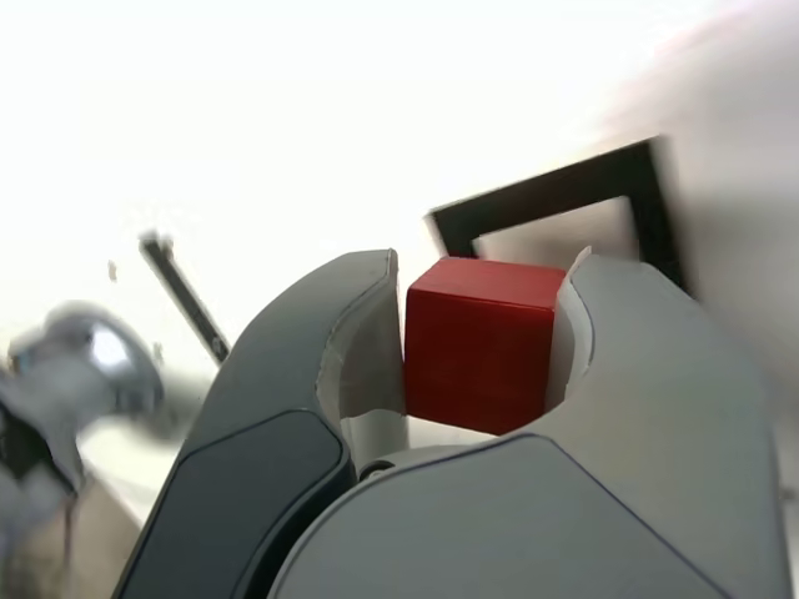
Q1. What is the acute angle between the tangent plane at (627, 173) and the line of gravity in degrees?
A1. 90°

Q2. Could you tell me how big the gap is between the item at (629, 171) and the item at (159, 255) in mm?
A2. 172 mm

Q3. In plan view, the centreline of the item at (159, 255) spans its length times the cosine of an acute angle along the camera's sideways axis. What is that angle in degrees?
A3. 64°

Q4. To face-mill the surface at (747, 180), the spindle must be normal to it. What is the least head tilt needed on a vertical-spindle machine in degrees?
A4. 0°

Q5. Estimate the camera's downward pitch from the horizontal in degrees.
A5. 53°

